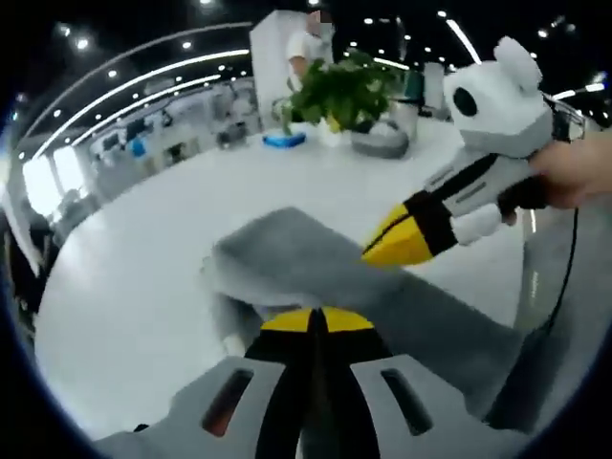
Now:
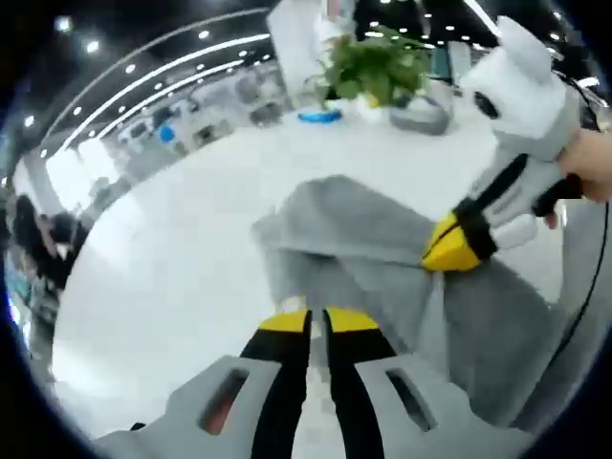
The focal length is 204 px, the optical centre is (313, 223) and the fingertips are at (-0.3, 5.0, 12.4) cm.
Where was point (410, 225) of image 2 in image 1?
[349, 257]
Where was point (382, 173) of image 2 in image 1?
[333, 202]
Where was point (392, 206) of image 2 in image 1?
[335, 240]
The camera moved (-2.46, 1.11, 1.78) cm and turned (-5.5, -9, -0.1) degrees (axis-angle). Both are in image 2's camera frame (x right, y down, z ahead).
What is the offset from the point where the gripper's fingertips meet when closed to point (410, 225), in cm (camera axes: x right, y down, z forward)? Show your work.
In image 1: (349, 257)
Lens distortion: too large to triangulate
Depth by eye: about 20.1 cm
Right of the camera: about 10.5 cm
Down from the camera: about 0.2 cm
Offset = (right, down, depth) - fingertips = (10.5, 0.2, 20.1) - (-0.3, 5.0, 12.4) = (10.8, -4.8, 7.7) cm
Would the fingertips close on that exact spot? no
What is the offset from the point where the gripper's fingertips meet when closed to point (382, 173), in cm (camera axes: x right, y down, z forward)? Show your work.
In image 1: (333, 202)
Lens distortion: too large to triangulate
Depth by eye: about 31.9 cm
Right of the camera: about 11.6 cm
Down from the camera: about -8.3 cm
Offset = (right, down, depth) - fingertips = (11.6, -8.3, 31.9) - (-0.3, 5.0, 12.4) = (11.9, -13.3, 19.5) cm
Would the fingertips close on that exact spot? no
